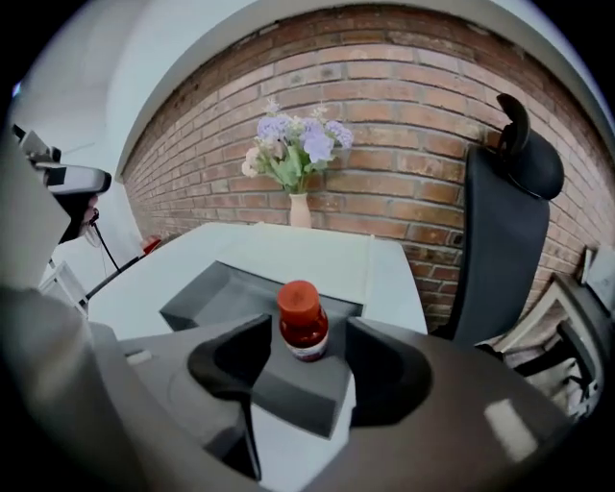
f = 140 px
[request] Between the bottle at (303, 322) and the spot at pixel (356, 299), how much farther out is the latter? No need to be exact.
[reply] Around 0.04 m.
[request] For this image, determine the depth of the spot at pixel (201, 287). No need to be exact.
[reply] Around 0.20 m.
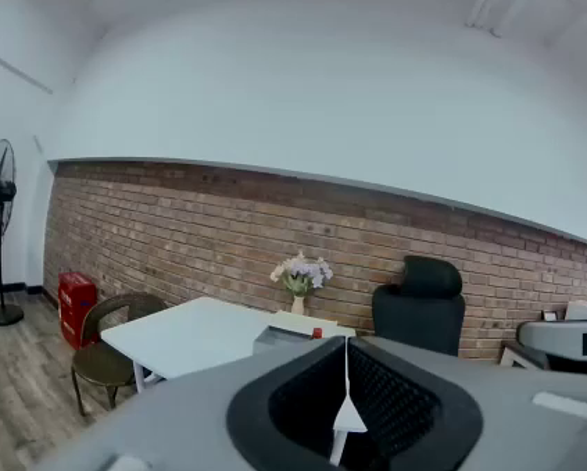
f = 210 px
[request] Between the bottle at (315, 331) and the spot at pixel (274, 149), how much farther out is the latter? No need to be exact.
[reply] Around 0.29 m.
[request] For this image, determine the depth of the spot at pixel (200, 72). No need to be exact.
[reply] Around 1.09 m.
